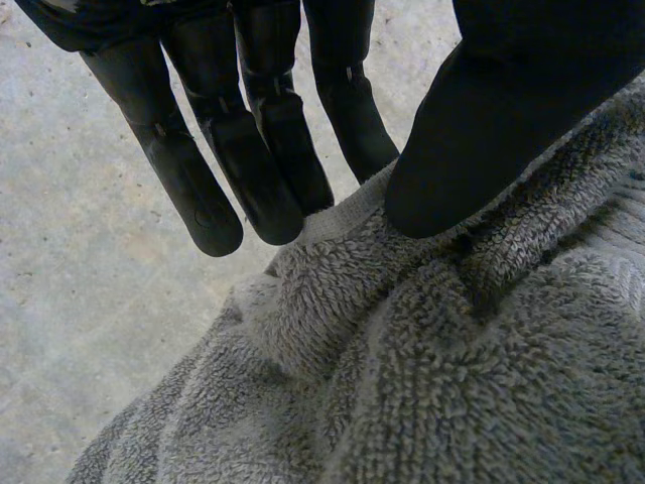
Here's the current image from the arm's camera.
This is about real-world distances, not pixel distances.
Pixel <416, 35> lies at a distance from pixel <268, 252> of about 0.385 m.
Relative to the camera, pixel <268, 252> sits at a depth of 0.462 m.
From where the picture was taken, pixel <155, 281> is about 0.416 m away.
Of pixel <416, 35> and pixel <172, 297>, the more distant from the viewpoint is pixel <416, 35>.
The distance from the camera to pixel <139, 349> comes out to 0.405 m.
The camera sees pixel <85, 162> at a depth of 0.403 m.
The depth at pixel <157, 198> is 0.425 m.
